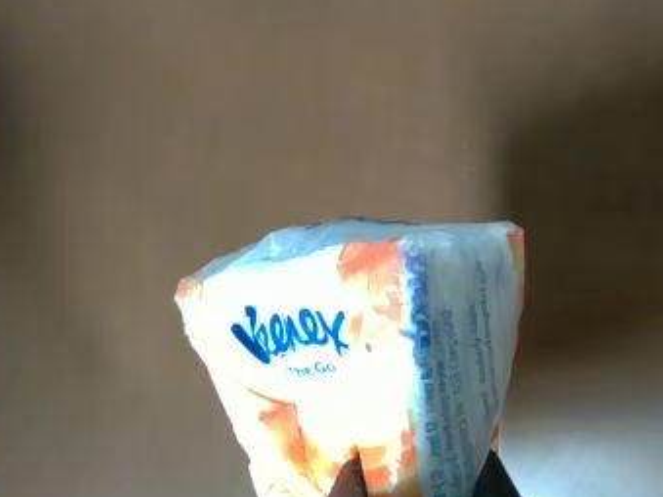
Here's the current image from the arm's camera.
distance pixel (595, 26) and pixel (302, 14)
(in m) That's roughly 0.086 m.
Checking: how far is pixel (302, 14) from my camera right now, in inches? Its depth is about 7.5 in.
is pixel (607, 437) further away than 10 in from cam no
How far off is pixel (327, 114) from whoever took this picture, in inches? Approximately 7.3 in.
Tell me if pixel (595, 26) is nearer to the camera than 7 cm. no
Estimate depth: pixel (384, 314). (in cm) Its depth is about 7.2 cm.
